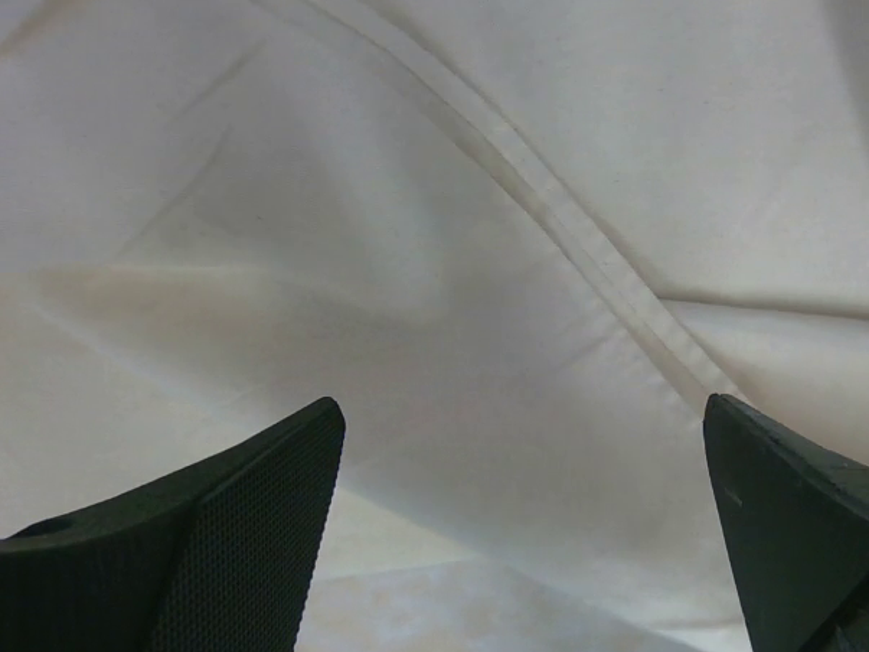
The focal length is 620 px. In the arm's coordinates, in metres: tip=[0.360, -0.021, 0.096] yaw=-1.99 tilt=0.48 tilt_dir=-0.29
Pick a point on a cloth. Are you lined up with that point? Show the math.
Cloth: pixel (506, 211)
Spot straight below the gripper: (538, 305)
Error right in the picture ≈ -0.011 m
Error up in the picture ≈ 0.032 m
Picture right, in the arm's axes = (cos(yaw), sin(yaw)) = (cos(-1.99), sin(-1.99)) = (-0.407, -0.913)
Picture up, in the arm's axes = (-sin(yaw), cos(yaw)) = (0.913, -0.407)
Move = error right × picture right + error up × picture up = -0.011 × (-0.407, -0.913) + 0.032 × (0.913, -0.407) = (0.034, -0.003) m
New position = tip + move = (0.360, -0.021) + (0.034, -0.003) = (0.394, -0.024) m
Distance to move = √(0.034² + (-0.003)²) = 0.034 m
Lined up (within 0.02 m)? 0.034 ≥ 0.02, so no
